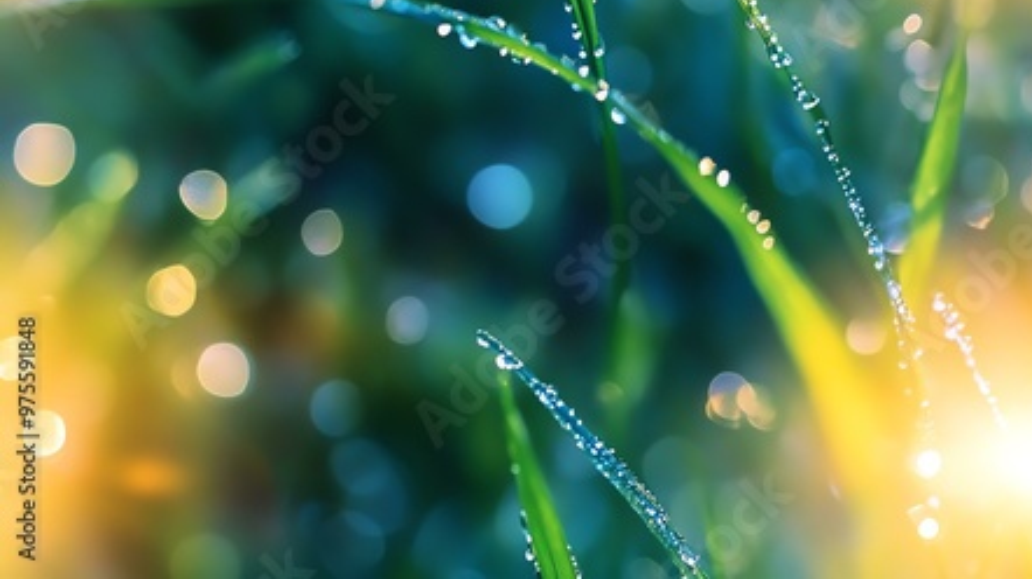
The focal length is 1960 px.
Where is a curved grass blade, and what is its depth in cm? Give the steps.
Pixel: (935, 173)
Edge pixels: (909, 302), (963, 31)
Size in the image = sqrt((963 - 909)^2 + (302 - 31)^2) = 276 px
True size ≈ 4.0 cm
Distance = focal length * true size / size in the image = 1960 * 4.0 / 276 = 28.4 cm
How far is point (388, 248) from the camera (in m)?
0.309
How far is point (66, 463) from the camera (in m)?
0.294
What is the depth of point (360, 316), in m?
0.303
